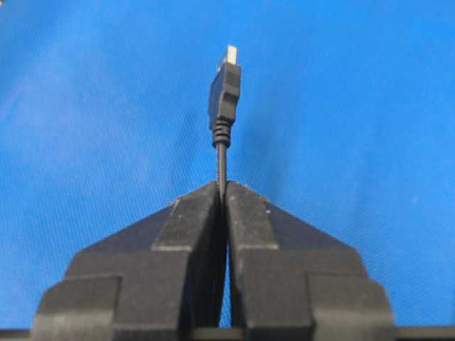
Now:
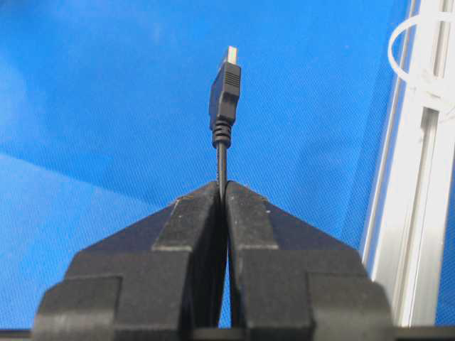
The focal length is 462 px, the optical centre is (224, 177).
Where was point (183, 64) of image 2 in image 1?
hidden
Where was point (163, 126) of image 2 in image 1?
hidden
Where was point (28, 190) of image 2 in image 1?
out of view
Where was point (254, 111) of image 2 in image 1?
hidden
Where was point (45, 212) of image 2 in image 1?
out of view
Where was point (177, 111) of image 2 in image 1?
hidden
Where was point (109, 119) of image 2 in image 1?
hidden
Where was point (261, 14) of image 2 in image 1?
[291, 136]
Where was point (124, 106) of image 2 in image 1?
hidden
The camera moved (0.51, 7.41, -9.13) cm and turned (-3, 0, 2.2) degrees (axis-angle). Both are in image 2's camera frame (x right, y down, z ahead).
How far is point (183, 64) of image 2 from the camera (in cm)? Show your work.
Same point in image 1: hidden, so can't triangulate
Depth by eye ≈ 27.6 cm
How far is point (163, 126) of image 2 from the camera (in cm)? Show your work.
Same point in image 1: hidden, so can't triangulate
Depth by eye ≈ 25.6 cm
